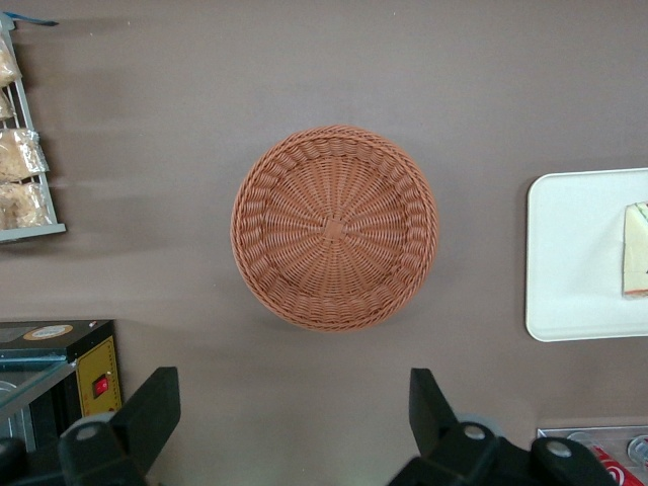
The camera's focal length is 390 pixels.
How far away from the viewer does the spot at pixel 309,399 sit? In cm, please. Leave out the unit.
65.3
Estimate how far from the lens the spot at pixel 153,34 is. In cm, please. Leave out the unit.
56.9
what is distance between the spot at pixel 153,34 and the spot at pixel 427,269
In cm, please. Leave out the unit.
52.3
Depth reading at the spot at pixel 87,279? In cm, please. Leave out the unit.
62.6
What's the depth of the spot at pixel 54,99 in this frame? In cm, please. Leave out the unit.
58.4
If I drew a straight line from the spot at pixel 240,278 to the spot at pixel 578,190, how long would it be? In cm, please. Leave out the unit.
53.8
